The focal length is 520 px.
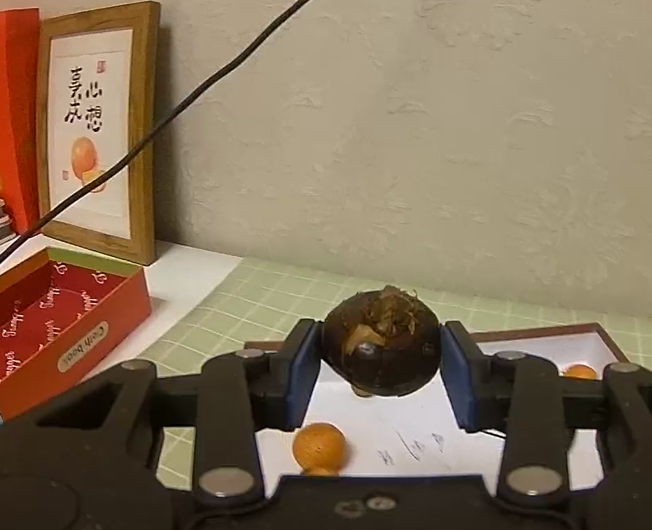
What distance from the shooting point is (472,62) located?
1.662 ft

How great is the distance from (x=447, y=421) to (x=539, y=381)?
1.136ft

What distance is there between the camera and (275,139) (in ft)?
2.09

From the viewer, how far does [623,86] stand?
0.45 m

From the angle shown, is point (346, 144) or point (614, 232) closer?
point (614, 232)

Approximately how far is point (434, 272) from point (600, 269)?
20.2cm

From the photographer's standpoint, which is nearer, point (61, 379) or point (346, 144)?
point (61, 379)

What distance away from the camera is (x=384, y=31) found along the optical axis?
20.79 inches

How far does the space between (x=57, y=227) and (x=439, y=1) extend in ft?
2.14

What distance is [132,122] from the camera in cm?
63.2

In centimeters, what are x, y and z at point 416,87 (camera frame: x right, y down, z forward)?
(9.7, -19.4, 54.2)

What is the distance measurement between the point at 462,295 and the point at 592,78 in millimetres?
286

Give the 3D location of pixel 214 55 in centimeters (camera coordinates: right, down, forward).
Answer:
(-14.8, -26.4, 62.1)

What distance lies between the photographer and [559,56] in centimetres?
46.7

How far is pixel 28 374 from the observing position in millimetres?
396

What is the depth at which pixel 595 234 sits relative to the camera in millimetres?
530

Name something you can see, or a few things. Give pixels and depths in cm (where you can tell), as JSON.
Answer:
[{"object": "dark brown water chestnut", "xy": [383, 342]}, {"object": "shallow white tray", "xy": [543, 342]}, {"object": "open red box", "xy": [38, 330], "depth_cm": 54.2}, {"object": "black cable", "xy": [295, 8]}]

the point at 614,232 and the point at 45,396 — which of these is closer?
the point at 45,396
